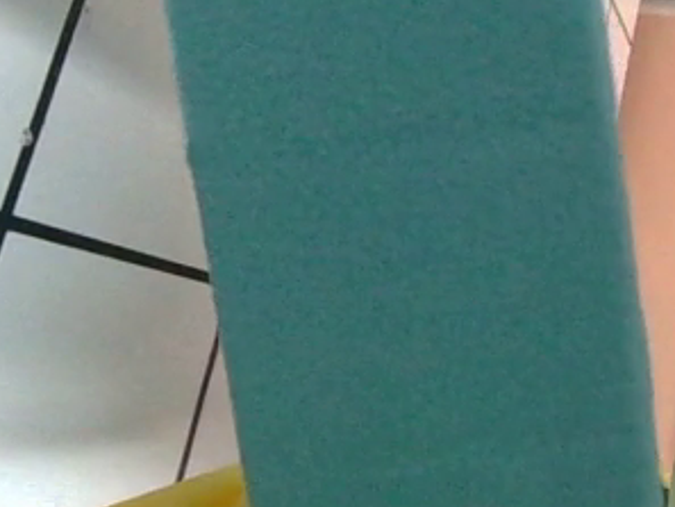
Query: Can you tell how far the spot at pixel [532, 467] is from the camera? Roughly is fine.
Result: The camera's distance to the spot at pixel [532, 467] comes out to 6 centimeters.
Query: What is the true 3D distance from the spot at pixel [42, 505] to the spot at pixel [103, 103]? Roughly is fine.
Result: The actual distance between the spot at pixel [42, 505] and the spot at pixel [103, 103] is close to 11 centimeters.
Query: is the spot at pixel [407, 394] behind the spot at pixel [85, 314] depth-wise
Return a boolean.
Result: false
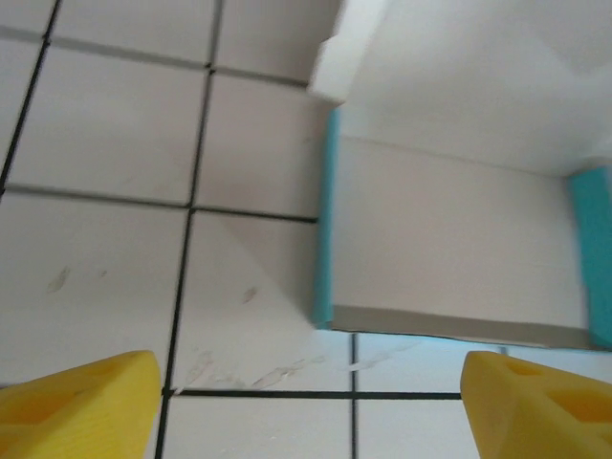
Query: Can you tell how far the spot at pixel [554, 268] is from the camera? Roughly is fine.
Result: The camera's distance to the spot at pixel [554, 268] comes out to 26 centimeters.
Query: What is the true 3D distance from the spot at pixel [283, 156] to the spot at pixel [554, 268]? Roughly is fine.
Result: The actual distance between the spot at pixel [283, 156] and the spot at pixel [554, 268] is close to 20 centimeters.
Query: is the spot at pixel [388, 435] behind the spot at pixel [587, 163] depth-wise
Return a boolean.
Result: false
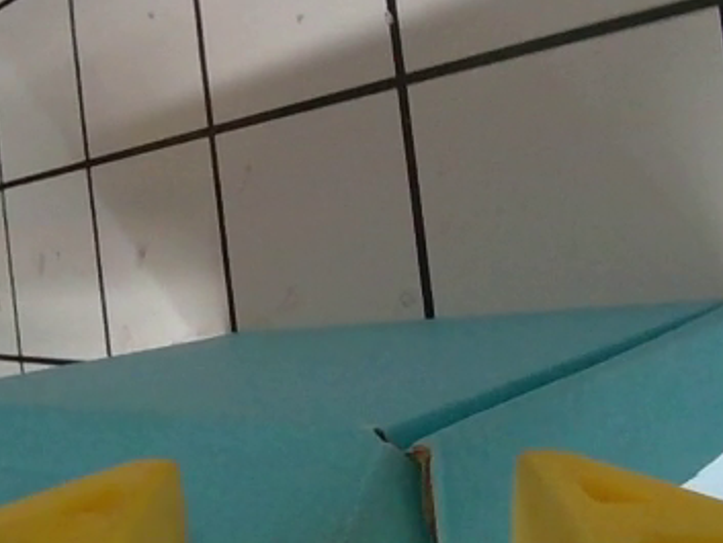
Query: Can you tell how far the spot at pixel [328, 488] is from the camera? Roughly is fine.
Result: The camera's distance to the spot at pixel [328, 488] comes out to 11 centimeters.
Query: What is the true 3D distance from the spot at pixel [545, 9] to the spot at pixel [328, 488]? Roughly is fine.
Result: The actual distance between the spot at pixel [545, 9] and the spot at pixel [328, 488] is close to 16 centimeters.
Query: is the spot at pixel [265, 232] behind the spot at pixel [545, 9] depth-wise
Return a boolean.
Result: true
